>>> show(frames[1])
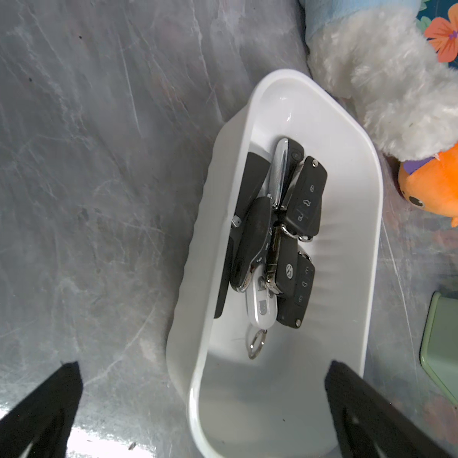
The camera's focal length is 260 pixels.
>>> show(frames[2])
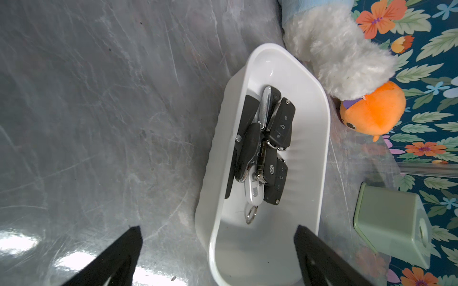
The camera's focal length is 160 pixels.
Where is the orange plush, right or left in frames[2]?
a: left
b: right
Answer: b
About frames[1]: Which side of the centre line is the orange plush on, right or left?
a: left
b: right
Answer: b
